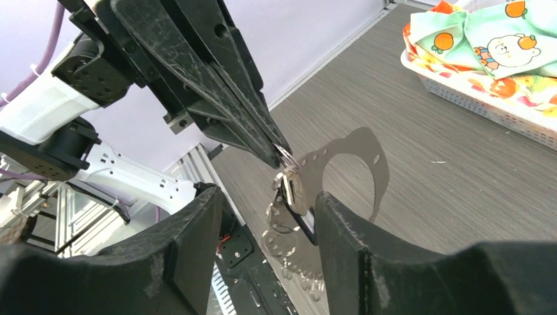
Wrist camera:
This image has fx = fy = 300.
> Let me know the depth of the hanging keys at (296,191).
0.167 metres
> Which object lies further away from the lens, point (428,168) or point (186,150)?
Point (186,150)
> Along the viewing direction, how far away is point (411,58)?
0.588 metres
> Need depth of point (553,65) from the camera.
0.500 metres
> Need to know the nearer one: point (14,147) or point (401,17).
Point (14,147)
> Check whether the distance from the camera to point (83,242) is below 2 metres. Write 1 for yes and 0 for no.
1
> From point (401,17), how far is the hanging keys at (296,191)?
0.839 metres
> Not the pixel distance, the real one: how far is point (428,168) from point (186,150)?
0.649 metres
